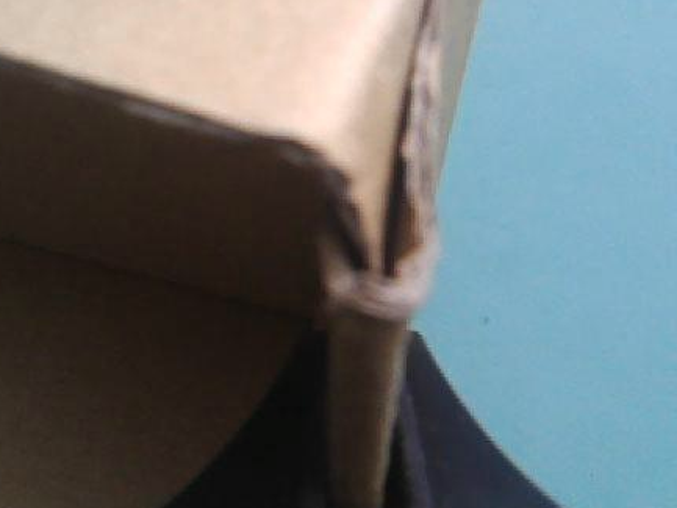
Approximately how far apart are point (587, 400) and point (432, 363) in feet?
0.542

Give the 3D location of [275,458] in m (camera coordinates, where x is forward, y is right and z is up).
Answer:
(0.084, -0.007, -0.021)

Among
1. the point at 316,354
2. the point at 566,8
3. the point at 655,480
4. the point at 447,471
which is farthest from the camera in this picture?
the point at 566,8

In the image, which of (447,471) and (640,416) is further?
(640,416)

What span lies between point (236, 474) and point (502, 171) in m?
0.233

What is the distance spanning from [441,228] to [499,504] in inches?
8.25

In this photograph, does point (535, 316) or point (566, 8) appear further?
point (566, 8)

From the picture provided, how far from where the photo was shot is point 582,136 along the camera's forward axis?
1.002 ft

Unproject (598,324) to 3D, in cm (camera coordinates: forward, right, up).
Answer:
(26.6, 8.8, -2.4)

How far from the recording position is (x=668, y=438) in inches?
9.77

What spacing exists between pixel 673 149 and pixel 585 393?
11.3cm

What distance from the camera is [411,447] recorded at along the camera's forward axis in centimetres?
8.8

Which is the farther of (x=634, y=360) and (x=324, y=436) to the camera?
(x=634, y=360)

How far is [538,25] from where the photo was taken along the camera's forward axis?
1.101ft

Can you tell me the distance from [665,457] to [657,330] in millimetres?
42

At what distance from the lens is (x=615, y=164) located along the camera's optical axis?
0.981 ft

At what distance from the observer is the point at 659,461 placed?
0.245m

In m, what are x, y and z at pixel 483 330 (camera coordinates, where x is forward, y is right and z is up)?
(0.264, 0.049, -0.026)

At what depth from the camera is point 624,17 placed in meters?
0.339

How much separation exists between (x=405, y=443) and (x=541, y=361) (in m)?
0.181

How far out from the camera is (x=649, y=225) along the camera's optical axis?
286 mm

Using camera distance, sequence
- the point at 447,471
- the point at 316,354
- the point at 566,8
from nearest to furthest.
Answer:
1. the point at 447,471
2. the point at 316,354
3. the point at 566,8

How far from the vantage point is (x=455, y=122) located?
0.307 m
